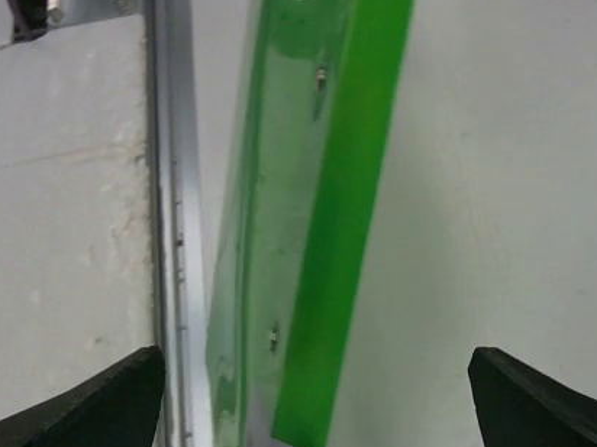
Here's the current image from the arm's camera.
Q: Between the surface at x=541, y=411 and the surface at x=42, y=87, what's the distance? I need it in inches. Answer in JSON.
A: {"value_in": 20.3}
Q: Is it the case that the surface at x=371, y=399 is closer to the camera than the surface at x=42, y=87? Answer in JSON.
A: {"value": true}
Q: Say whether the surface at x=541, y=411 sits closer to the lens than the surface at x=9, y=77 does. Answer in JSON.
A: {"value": true}
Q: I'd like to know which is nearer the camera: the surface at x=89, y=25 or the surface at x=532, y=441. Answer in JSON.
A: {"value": "surface at x=532, y=441"}
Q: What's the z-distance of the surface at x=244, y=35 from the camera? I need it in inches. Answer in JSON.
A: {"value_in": 19.7}
